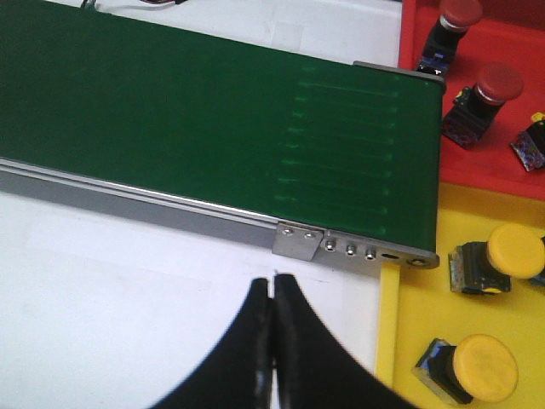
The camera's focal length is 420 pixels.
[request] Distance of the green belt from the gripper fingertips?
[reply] About 228 mm.
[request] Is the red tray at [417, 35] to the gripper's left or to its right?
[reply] Confirmed: right.
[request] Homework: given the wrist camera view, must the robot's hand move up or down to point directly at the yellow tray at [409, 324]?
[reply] Down.
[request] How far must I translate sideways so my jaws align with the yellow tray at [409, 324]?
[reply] About 105 mm right, I think.
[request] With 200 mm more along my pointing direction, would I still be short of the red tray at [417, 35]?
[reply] Yep.
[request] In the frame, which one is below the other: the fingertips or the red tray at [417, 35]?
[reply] In the frame, the fingertips are below the red tray at [417, 35].
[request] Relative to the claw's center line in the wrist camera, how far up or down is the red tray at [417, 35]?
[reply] Go 72 mm up.
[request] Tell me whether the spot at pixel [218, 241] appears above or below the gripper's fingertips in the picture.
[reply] In the picture, the spot at pixel [218, 241] is above the gripper's fingertips.
